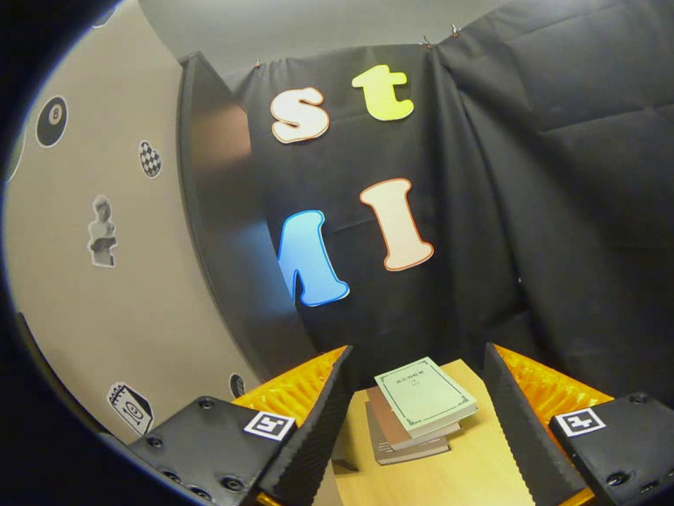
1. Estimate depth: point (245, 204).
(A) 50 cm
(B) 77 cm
(A) 50 cm
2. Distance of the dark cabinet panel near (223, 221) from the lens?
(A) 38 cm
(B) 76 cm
(A) 38 cm
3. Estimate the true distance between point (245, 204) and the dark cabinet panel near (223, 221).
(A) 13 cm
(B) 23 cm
(A) 13 cm
